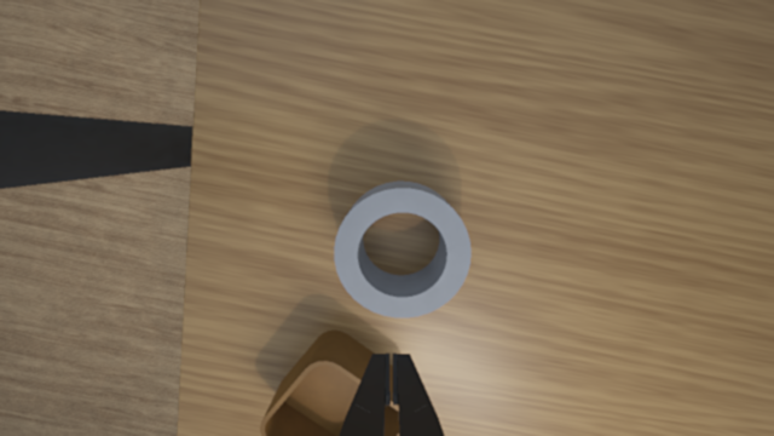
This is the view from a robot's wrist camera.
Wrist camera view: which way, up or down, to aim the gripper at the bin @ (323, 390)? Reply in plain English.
Needs to go down.
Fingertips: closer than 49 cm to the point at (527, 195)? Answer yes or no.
Yes.
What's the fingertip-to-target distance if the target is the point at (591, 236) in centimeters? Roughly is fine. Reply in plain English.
The gap is 25 cm.
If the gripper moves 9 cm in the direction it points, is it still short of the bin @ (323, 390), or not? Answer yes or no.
Yes.
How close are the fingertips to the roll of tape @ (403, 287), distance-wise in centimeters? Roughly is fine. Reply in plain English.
roughly 14 cm
